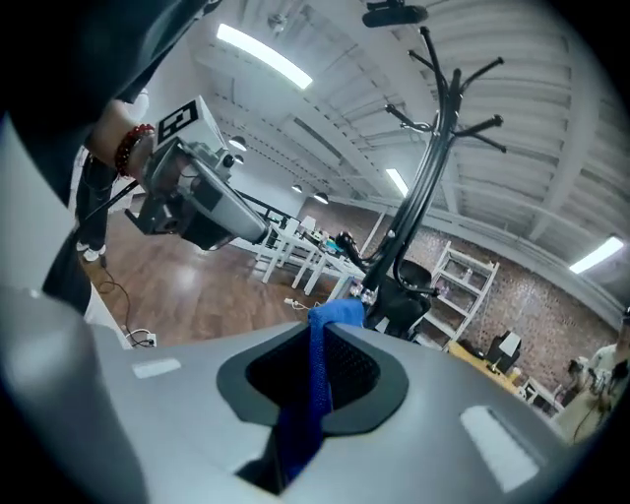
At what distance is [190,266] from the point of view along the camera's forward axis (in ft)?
4.62

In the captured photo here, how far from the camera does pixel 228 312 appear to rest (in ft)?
3.85

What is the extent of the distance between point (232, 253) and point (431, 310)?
12.967 feet

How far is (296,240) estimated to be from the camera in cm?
194.9

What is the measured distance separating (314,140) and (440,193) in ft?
9.49

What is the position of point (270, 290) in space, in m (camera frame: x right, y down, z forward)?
(-0.629, 0.544, 1.886)

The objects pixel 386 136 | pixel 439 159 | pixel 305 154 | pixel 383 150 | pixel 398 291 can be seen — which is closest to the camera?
pixel 439 159

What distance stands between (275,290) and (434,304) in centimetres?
306.0

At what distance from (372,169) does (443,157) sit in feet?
11.76

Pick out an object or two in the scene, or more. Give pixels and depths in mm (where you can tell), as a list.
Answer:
- cloth (318, 394)
- pole (416, 213): 241 mm

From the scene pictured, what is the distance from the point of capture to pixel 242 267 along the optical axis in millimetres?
2075

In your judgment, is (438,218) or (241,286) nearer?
(241,286)

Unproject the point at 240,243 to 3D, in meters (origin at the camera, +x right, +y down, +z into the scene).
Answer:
(-1.500, -0.124, 2.708)

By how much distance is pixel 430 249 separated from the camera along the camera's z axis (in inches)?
114.63

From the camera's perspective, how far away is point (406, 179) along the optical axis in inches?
110.58

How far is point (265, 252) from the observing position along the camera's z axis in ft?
9.94

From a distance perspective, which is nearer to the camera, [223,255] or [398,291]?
[398,291]

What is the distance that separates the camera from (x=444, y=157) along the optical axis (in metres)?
0.22
